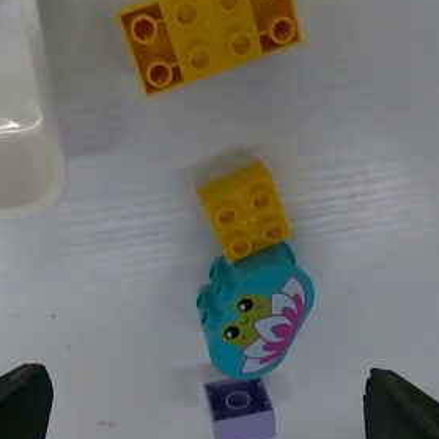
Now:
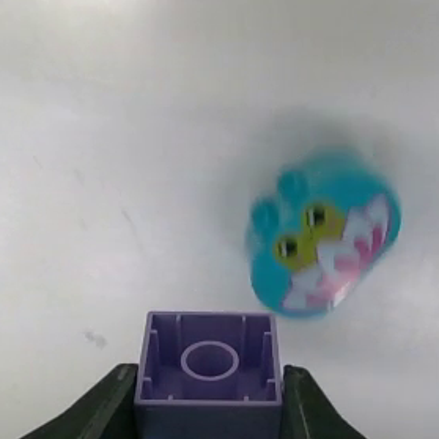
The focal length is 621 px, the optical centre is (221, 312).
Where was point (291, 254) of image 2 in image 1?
[236, 336]
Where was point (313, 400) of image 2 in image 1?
on the gripper
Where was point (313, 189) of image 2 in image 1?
[237, 286]
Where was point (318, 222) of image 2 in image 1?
[249, 307]
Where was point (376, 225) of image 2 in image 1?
[295, 295]
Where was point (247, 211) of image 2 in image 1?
[194, 300]
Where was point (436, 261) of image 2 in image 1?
[357, 288]
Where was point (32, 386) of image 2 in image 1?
out of view
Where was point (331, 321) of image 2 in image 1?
[287, 355]
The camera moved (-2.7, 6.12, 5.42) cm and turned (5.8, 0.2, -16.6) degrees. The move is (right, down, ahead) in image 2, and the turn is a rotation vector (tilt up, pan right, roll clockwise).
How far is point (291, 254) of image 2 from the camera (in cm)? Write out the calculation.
Same point in image 1: (236, 336)
Lens distortion: small
Corrected for the turn = (236, 336) rotated by (-5.8, -0.2, 16.6) degrees = (217, 402)
Shift in y = 402 - 254 = 148 px
Pixels from centre = 402 - 312 = 90 px
Depth = (focal length * move down - pixels from centre * move ahead) / shift = (621 * 6.12 - 90 * 5.42) / 148 = (3800.52 - 487.8) / 148 = 3312.72 / 148 = 22.4 cm
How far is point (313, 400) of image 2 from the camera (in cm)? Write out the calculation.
Same point in image 1: it moves with the camera, so can't triangulate
Depth ≈ 11.6 cm
